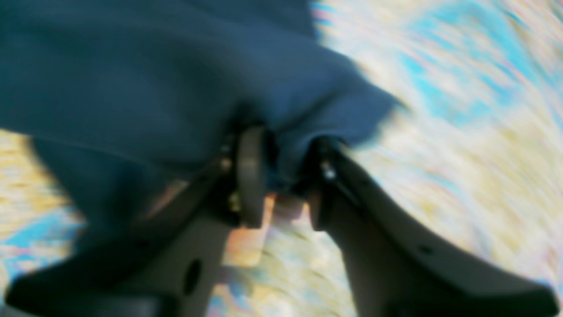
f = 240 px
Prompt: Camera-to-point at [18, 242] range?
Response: The depth is 7.2 inches.

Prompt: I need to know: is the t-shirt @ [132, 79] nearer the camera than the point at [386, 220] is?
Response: no

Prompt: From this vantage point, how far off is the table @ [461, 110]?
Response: The depth is 7.1 inches.

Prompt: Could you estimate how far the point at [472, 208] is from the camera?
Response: 7.0 inches, roughly.

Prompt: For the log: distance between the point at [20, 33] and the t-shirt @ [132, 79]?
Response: Looks like 3.5 inches.

